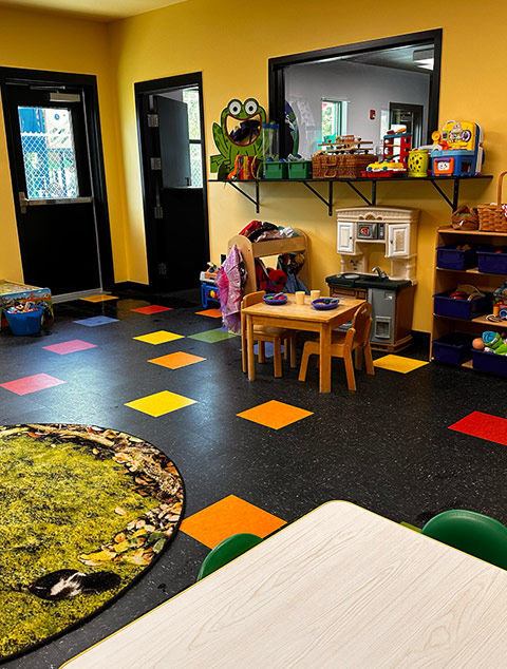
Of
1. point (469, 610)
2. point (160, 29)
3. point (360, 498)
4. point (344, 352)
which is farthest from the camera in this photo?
point (160, 29)

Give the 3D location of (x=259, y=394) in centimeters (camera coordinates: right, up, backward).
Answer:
(4, -37, -387)

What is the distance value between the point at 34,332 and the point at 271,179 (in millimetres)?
2488

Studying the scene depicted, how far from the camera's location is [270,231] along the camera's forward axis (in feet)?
16.6

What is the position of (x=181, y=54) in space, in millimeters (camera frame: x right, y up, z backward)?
(-701, 2717, -5965)

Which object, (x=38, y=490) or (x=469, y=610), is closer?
(x=469, y=610)

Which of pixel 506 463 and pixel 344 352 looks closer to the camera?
pixel 506 463

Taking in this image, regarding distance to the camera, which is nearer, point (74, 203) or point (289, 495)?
point (289, 495)

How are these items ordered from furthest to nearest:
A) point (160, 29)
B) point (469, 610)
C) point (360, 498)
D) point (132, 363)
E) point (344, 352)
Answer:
1. point (160, 29)
2. point (132, 363)
3. point (344, 352)
4. point (360, 498)
5. point (469, 610)

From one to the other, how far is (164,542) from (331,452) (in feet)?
3.42

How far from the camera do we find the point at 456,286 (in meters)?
4.46

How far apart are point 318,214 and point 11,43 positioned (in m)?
3.49

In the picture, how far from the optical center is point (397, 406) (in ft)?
11.8

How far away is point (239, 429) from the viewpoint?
335cm

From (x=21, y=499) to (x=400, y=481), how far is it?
1.67 meters

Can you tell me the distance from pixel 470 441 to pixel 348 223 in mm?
2243

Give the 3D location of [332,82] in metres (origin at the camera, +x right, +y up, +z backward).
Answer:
(1.01, 3.22, -7.87)

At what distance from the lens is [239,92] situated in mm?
5543

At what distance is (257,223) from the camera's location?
16.8 feet

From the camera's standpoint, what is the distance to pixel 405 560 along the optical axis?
1.18m

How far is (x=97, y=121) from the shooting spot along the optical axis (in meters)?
6.76

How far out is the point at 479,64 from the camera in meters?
4.07

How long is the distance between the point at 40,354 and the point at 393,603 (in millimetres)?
4248
